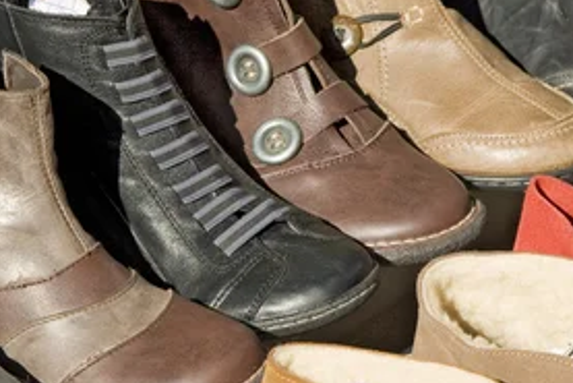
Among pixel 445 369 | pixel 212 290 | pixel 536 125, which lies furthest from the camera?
pixel 536 125

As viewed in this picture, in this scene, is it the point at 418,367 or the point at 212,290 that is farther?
the point at 212,290

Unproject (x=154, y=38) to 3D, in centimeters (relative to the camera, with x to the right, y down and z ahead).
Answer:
(-18, -21, 224)

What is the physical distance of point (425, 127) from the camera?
247 cm

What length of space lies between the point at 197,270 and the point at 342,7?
1.93 feet

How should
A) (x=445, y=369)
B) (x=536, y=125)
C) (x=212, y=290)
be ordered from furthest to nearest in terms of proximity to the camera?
1. (x=536, y=125)
2. (x=212, y=290)
3. (x=445, y=369)

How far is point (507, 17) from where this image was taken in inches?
104

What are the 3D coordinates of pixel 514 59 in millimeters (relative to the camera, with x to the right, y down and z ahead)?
(363, -211, 2635)

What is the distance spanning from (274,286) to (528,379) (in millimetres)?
385

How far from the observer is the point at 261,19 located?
226cm

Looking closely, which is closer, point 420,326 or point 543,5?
point 420,326

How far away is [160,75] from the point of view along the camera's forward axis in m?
2.07

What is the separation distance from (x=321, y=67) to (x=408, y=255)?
0.29m

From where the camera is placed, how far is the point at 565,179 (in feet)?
7.97

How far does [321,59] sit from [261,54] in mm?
127

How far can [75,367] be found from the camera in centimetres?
192

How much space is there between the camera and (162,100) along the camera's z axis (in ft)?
6.80

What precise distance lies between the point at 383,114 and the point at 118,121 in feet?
1.85

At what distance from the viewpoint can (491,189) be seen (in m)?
2.45

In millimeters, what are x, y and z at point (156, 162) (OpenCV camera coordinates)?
(-162, -36, 2067)

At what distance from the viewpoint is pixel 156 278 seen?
212cm

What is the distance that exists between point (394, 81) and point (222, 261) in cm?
54

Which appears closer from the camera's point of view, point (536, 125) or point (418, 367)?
point (418, 367)
